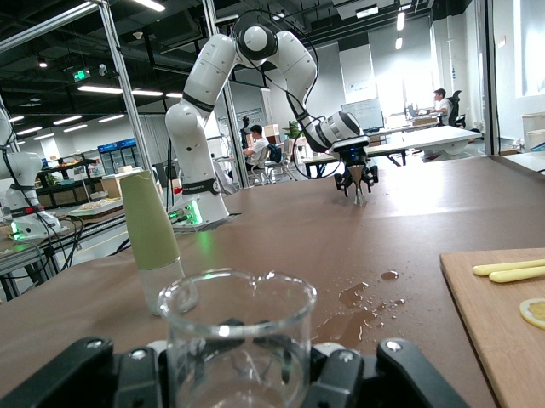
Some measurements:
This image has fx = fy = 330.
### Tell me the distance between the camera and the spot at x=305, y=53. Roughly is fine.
The depth at the spot at x=305, y=53 is 108 cm.

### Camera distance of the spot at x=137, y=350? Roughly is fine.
The estimated depth of the spot at x=137, y=350 from the camera is 11 cm.

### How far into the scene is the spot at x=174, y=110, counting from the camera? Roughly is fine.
The spot at x=174, y=110 has a depth from the camera of 97 cm.

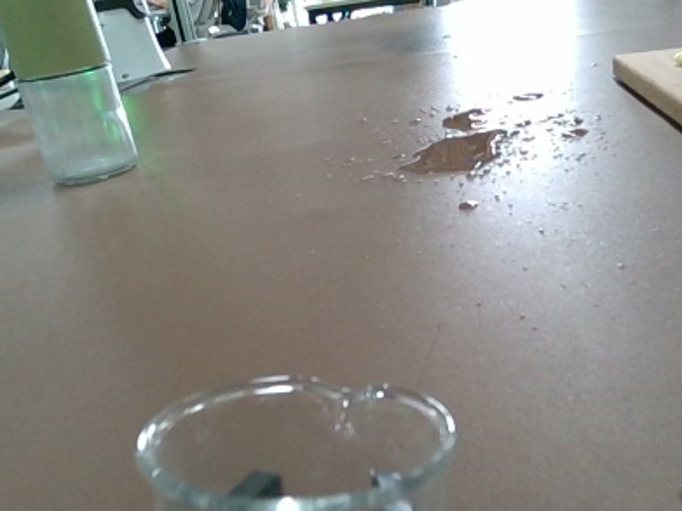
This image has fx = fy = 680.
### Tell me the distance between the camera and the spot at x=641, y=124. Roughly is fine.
The depth at the spot at x=641, y=124 is 44 cm.

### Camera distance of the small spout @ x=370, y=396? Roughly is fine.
The estimated depth of the small spout @ x=370, y=396 from the camera is 19 cm.

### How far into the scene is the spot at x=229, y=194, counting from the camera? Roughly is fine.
The spot at x=229, y=194 has a depth from the camera of 45 cm.

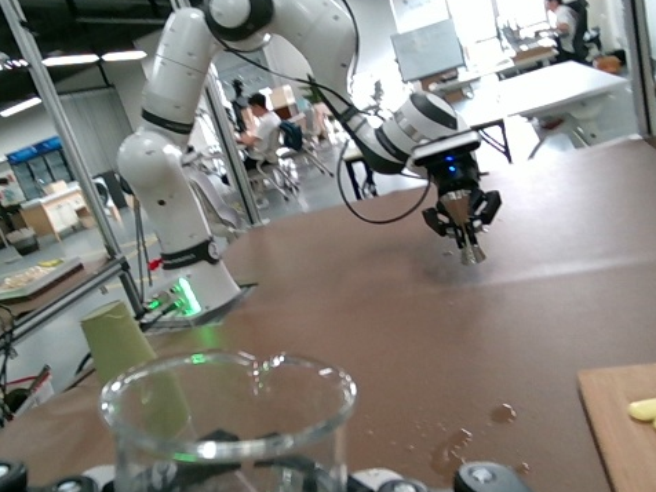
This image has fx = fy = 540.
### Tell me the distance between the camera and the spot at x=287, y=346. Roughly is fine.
The depth at the spot at x=287, y=346 is 88 cm.

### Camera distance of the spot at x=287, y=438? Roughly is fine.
The estimated depth of the spot at x=287, y=438 from the camera is 11 cm.

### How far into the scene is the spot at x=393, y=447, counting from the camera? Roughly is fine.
The spot at x=393, y=447 has a depth from the camera of 58 cm.

